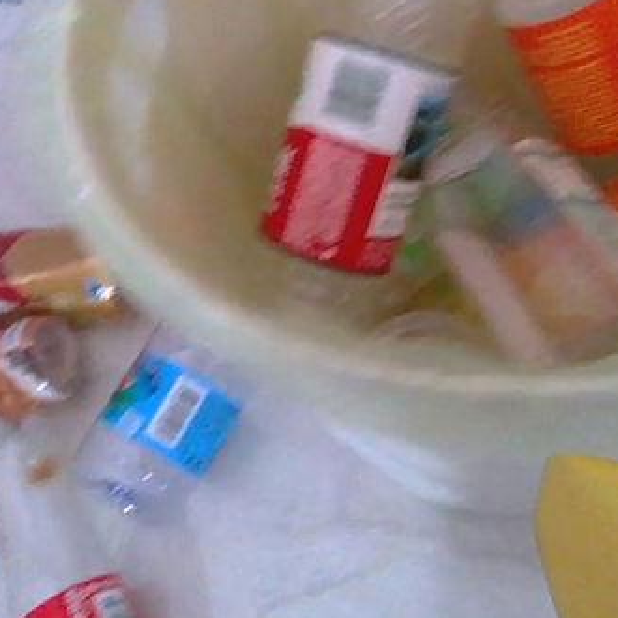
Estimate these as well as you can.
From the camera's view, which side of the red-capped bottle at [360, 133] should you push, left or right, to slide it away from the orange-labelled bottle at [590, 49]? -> Right.
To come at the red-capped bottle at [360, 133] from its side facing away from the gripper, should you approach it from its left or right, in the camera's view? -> Right.
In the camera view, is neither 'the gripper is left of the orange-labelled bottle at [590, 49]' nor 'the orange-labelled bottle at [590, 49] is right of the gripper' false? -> Yes.
